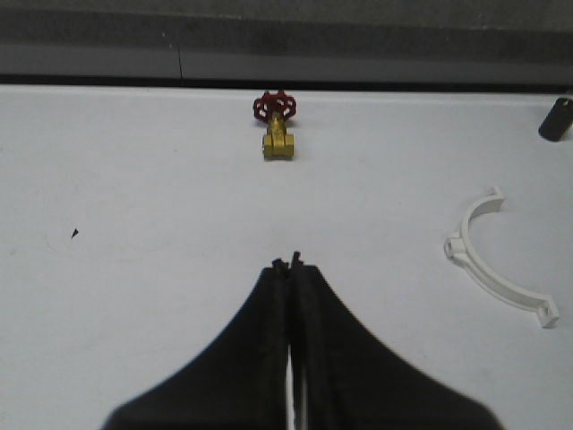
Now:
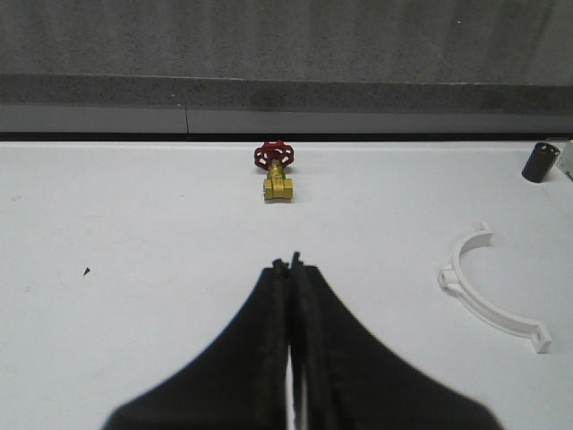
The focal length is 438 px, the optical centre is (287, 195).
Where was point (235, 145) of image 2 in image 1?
[233, 93]
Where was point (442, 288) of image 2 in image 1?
[448, 258]
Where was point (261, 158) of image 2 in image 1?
[261, 109]
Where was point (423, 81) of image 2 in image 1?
[441, 25]
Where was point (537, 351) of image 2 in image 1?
[543, 326]
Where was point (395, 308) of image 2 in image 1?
[398, 278]
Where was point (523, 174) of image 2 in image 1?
[540, 132]
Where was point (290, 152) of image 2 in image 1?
[292, 104]
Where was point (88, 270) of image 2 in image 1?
[76, 231]
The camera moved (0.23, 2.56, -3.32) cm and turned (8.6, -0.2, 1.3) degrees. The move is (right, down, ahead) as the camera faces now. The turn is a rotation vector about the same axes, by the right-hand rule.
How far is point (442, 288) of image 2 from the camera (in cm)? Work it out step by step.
Match in image 1: (448, 258)
Lens distortion: small
With the camera's turn undone = (448, 258) rotated by (-8.6, 0.2, -1.3) degrees = (457, 323)
Shift in y = 323 - 288 = 35 px
Pixels from centre = 323 - 195 = 128 px
Depth = (focal length * move down - pixels from centre * move ahead) / shift = (438 * 2.56 - 128 * (-3.32)) / 35 = (1121.28 - (-424.96)) / 35 = 1546.24 / 35 = 44.2 cm
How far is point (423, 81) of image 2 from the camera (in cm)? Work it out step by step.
Match in image 1: (441, 25)
Lens distortion: small
With the camera's turn undone = (441, 25) rotated by (-8.6, 0.2, -1.3) degrees = (433, 94)
Shift in y = 94 - 81 = 13 px
Pixels from centre = 94 - 195 = -101 px
Depth = (focal length * move down - pixels from centre * move ahead) / shift = (438 * 2.56 - (-101) * (-3.32)) / 13 = (1121.28 - 335.32) / 13 = 785.96 / 13 = 60.5 cm
